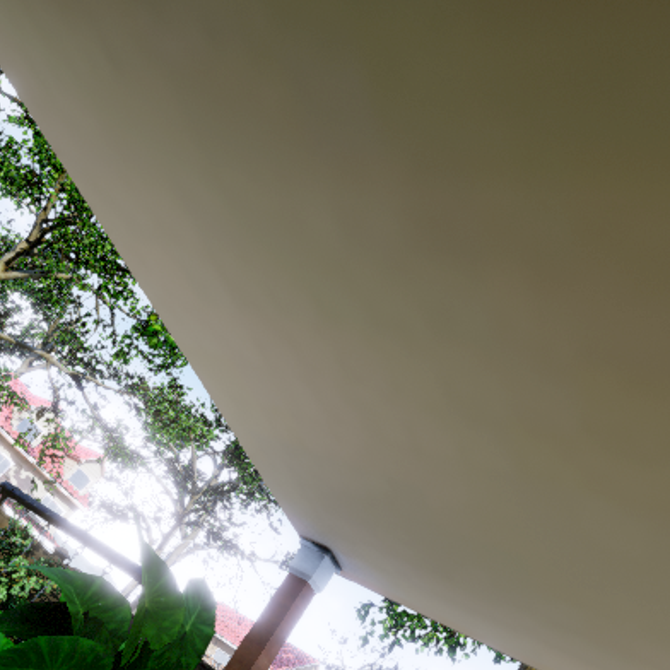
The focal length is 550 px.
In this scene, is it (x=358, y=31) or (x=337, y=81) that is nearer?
(x=358, y=31)

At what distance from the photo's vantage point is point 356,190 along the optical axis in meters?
1.15

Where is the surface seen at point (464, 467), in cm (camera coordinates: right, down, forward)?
(38, 40, 158)

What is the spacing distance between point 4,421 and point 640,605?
36.1 meters

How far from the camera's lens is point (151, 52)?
123cm

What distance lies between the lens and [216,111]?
4.04 ft

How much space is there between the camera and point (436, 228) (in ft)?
3.59

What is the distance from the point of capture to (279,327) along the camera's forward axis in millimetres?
1641

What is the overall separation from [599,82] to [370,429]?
118 cm

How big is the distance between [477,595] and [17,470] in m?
36.7

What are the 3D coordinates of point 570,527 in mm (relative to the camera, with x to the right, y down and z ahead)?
(664, 544, 1475)

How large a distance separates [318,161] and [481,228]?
36 centimetres

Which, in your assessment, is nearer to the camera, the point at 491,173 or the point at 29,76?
the point at 491,173

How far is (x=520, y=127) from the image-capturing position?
88cm

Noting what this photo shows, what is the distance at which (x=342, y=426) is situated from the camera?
182cm

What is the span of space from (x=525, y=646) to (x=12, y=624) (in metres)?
1.97

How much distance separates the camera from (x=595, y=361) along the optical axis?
1076 millimetres

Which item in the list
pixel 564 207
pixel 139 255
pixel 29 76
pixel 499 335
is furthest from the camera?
pixel 139 255

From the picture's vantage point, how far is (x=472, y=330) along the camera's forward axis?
121cm

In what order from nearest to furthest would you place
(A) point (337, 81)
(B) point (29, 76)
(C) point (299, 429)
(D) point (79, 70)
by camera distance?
(A) point (337, 81)
(D) point (79, 70)
(B) point (29, 76)
(C) point (299, 429)

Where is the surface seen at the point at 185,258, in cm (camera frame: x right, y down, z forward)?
(-44, -22, 168)

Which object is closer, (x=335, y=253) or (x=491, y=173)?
(x=491, y=173)

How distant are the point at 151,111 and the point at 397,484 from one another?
134cm
